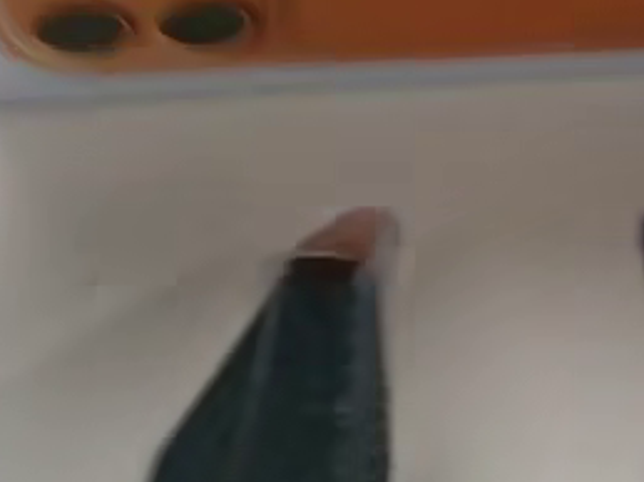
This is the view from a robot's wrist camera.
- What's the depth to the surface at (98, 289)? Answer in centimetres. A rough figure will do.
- About 15 centimetres
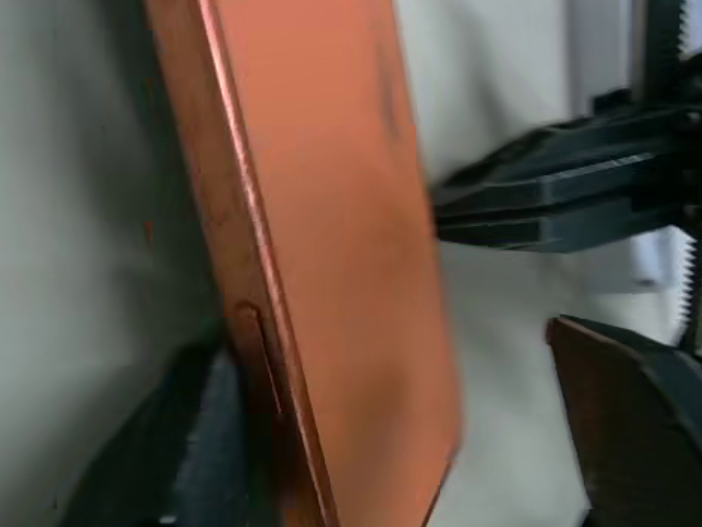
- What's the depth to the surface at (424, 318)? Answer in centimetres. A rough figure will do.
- About 12 centimetres
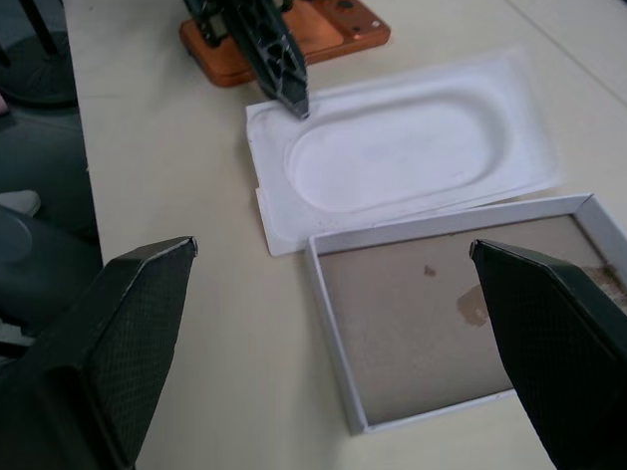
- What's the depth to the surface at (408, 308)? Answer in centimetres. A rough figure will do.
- About 21 centimetres
